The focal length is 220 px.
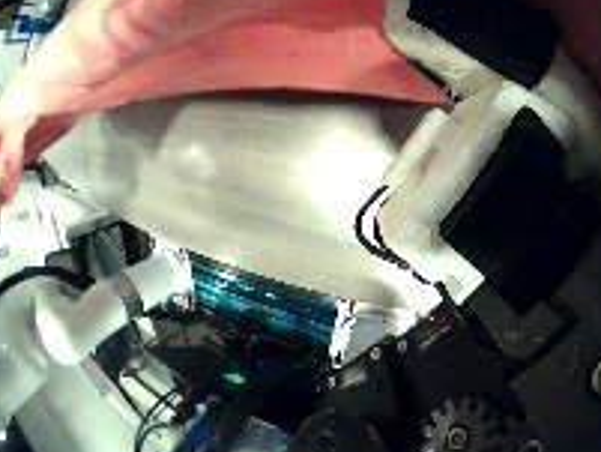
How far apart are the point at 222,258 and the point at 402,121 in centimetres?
27.2

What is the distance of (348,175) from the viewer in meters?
0.210

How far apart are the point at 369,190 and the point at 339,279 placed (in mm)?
105

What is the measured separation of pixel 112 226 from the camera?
1422mm

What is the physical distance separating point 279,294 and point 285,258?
6.48 inches

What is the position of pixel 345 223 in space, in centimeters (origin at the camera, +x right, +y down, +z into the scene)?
(4.5, -0.3, 22.5)

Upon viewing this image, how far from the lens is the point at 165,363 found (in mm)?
352

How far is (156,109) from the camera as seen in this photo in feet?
0.894

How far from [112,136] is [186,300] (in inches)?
15.71

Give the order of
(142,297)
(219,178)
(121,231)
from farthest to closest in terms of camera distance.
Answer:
(121,231), (142,297), (219,178)

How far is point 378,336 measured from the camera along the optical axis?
0.297 meters

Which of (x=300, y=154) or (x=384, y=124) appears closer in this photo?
(x=384, y=124)

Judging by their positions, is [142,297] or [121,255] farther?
[121,255]

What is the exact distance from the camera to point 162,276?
1.385 ft

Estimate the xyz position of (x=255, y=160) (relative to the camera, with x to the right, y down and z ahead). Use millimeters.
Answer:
(-50, -73, 240)

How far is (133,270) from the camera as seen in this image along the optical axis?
0.389 metres

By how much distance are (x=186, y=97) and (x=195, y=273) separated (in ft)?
1.151

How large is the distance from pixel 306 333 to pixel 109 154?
0.523m

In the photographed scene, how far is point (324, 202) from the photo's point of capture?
226mm

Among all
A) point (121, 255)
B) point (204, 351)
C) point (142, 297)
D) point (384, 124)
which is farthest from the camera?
point (121, 255)

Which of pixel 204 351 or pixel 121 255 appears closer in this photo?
pixel 204 351

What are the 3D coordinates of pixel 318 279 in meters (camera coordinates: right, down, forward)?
(0.021, 0.062, 0.256)

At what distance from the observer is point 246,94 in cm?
22.1
